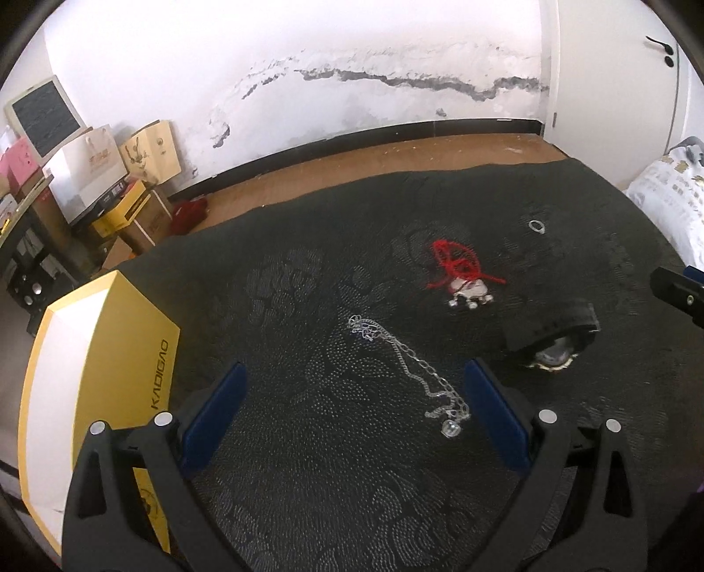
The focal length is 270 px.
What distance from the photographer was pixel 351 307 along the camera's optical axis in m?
0.242

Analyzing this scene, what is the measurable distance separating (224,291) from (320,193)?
7.45 inches

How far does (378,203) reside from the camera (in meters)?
0.327

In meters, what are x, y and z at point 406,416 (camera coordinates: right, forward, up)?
(0.039, 0.177, -0.095)

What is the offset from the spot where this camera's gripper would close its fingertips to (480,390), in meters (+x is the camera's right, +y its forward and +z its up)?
(0.048, -0.042, -0.005)

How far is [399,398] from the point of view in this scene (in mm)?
186

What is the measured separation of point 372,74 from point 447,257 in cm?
132.3

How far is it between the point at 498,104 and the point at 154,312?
72.50 inches

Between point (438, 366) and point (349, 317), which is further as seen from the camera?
point (349, 317)

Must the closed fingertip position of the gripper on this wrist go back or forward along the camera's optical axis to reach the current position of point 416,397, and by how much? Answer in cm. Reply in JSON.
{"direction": "forward", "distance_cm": 5.4}

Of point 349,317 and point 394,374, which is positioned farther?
point 349,317

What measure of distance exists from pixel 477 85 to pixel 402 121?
52.4 centimetres

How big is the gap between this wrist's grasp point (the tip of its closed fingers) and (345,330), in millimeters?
99

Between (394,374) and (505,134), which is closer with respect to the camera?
(394,374)

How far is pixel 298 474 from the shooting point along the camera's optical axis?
0.530 ft

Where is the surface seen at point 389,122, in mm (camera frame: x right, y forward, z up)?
(202, 1287, 901)

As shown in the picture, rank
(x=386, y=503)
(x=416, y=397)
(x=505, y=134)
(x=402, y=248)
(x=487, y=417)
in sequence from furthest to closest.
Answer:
1. (x=505, y=134)
2. (x=402, y=248)
3. (x=416, y=397)
4. (x=386, y=503)
5. (x=487, y=417)

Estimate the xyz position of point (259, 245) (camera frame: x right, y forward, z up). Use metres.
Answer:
(-0.117, 0.320, 0.050)

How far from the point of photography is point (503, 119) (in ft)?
4.146

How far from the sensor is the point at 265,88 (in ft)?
3.418

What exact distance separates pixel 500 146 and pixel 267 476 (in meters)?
1.692

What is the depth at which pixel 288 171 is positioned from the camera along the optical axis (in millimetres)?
1377

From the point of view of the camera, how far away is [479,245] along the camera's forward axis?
0.259 meters

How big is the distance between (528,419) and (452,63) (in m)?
1.629

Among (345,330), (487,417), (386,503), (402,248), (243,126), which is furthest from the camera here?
(243,126)

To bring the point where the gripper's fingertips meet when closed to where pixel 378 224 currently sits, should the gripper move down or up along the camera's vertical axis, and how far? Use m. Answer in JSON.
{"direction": "up", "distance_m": 0.104}

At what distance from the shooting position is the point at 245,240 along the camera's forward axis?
0.334m
